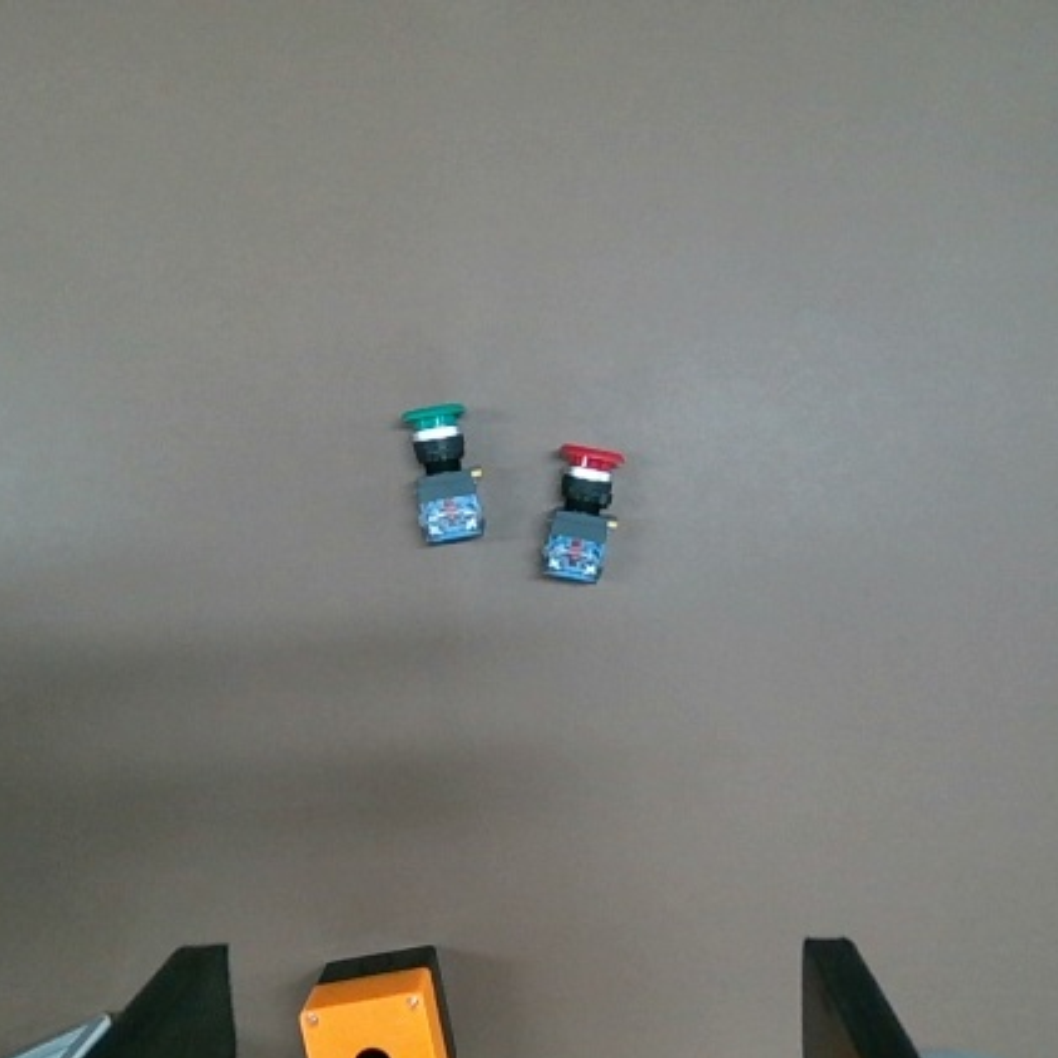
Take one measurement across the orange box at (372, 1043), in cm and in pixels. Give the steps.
Real size ≈ 8.1 cm
Opposite edges: (308, 1054), (449, 1031)
Size in pixels = √((449 - 308)² + (1054 - 1031)²) = 143 px
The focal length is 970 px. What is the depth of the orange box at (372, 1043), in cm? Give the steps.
Distance from the camera = focal length · real size / size in pixels = 970 · 8.1 / 143 = 54.9 cm
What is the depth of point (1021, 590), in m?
0.598
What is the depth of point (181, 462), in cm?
58.1
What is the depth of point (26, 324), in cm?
57.1
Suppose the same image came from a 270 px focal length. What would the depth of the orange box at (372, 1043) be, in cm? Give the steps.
Distance from the camera = focal length · real size / size in pixels = 270 · 8.1 / 143 = 15.3 cm
